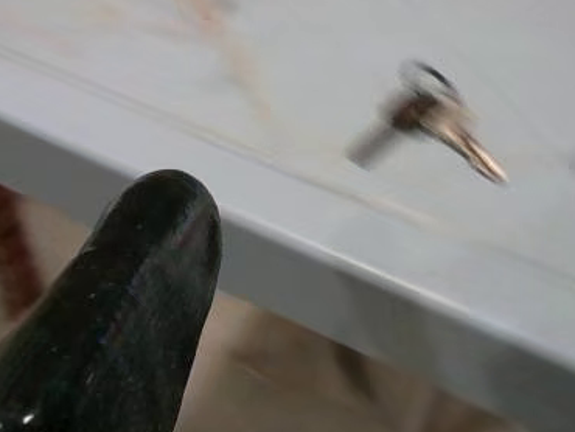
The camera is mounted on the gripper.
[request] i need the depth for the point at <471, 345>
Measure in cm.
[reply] Somewhere near 18.8 centimetres.
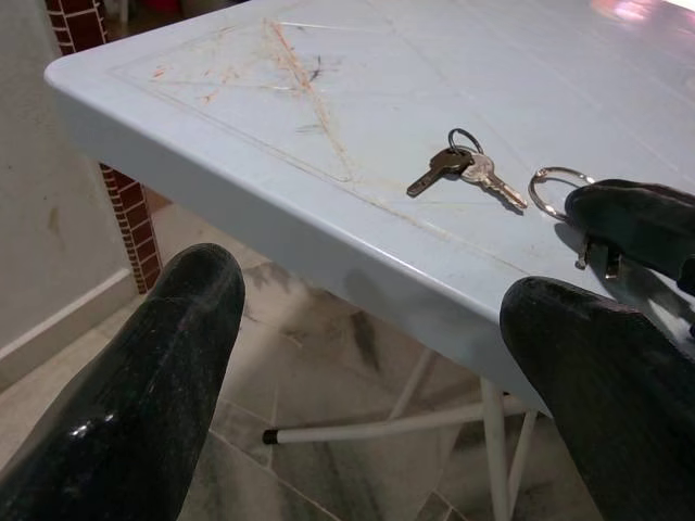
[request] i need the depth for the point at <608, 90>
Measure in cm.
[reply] Somewhere near 35.7 centimetres.
